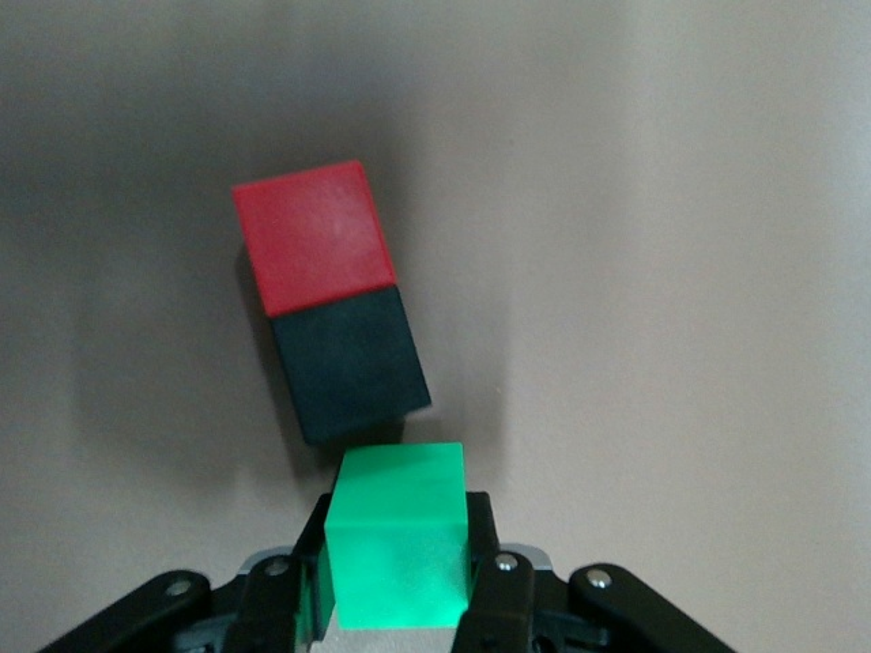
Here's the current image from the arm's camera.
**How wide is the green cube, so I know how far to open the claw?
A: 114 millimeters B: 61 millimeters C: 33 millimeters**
C

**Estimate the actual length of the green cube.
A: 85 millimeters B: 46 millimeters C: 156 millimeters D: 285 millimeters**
B

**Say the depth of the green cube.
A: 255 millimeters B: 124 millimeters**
B

